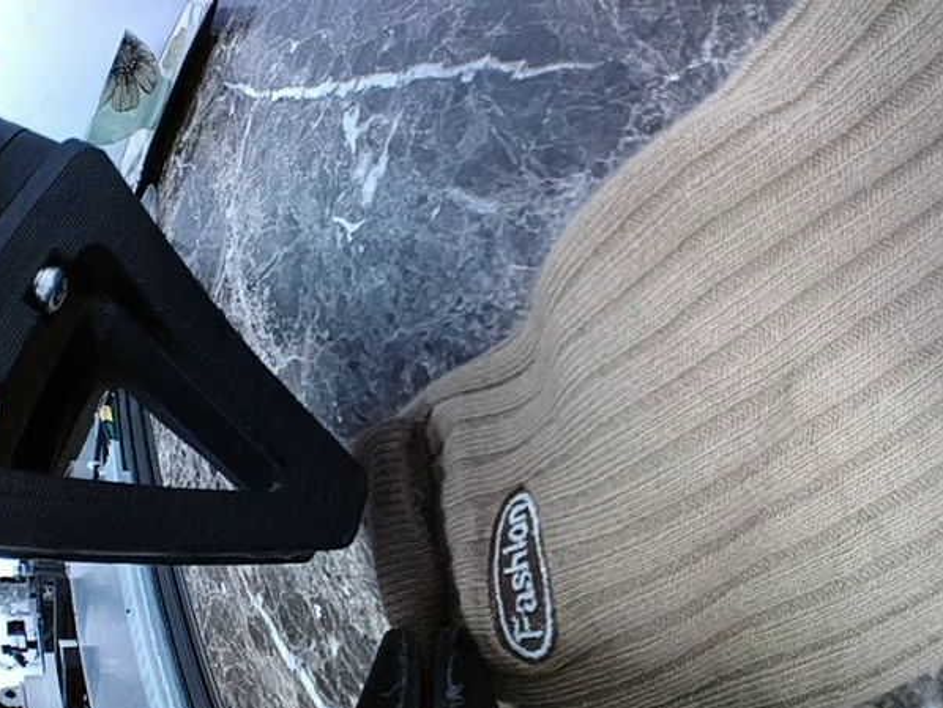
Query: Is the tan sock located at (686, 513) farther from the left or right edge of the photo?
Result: Left.
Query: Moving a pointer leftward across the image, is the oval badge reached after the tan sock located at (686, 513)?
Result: Yes.
